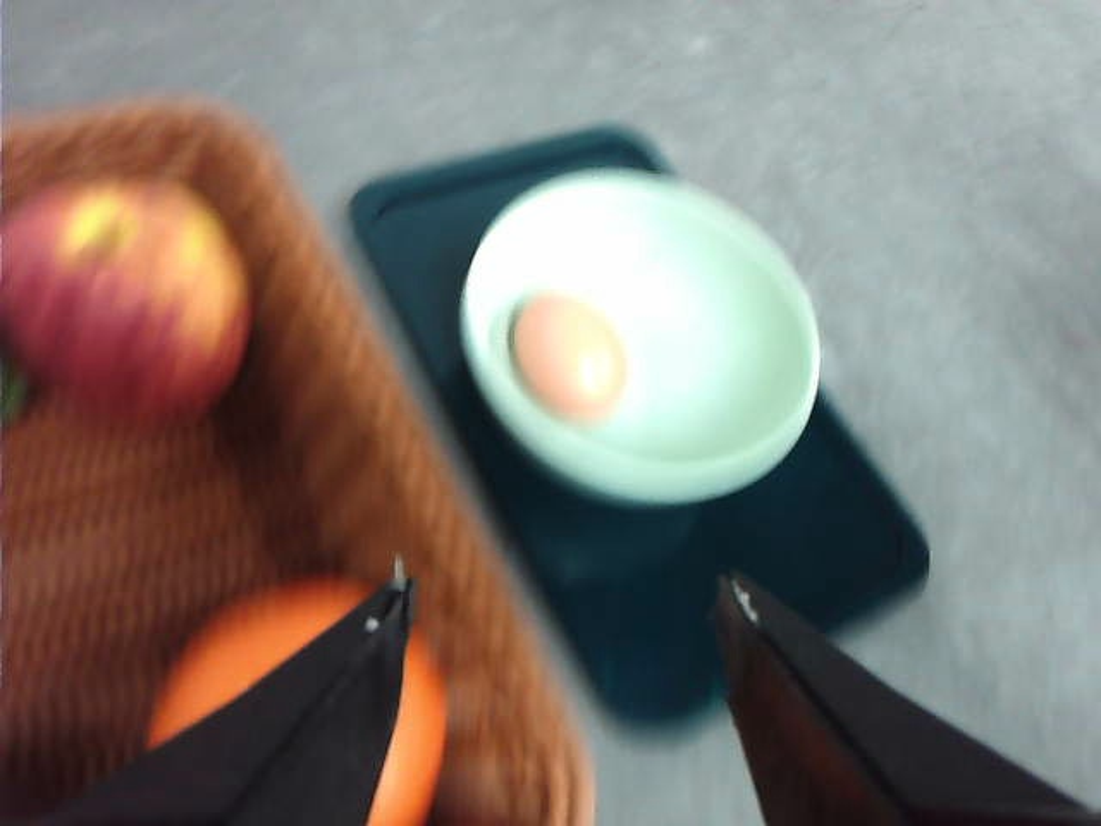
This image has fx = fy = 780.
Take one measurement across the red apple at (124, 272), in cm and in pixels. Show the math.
Physical span: about 7.6 cm
Edges: (124, 181), (124, 413)
Span in pixels = 413 - 181 = 232 px
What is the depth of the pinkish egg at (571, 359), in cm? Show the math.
Physical span: about 5.6 cm
Edges: (521, 309), (615, 403)
Span in pixels = sqrt((615 - 521)^2 + (403 - 309)^2) = 133 px
Depth = focal length * physical span / span in pixels = 780 * 5.6 / 133 = 32.8 cm
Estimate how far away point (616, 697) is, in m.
0.28
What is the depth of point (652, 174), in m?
0.41
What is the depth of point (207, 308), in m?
0.24
